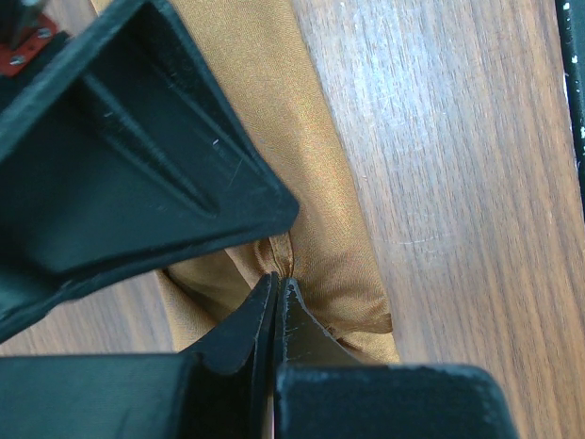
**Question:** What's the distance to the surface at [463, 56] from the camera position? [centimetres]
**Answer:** Roughly 16.2 centimetres from the viewpoint.

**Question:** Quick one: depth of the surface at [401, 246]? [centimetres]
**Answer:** Roughly 17.4 centimetres from the viewpoint.

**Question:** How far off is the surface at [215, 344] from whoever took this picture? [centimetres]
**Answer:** 8.1 centimetres.

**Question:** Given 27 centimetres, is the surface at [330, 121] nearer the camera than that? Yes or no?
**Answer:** Yes.

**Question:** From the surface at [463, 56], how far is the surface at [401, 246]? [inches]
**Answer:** The distance is about 3.5 inches.

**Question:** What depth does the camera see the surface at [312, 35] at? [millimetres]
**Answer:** 168 millimetres.

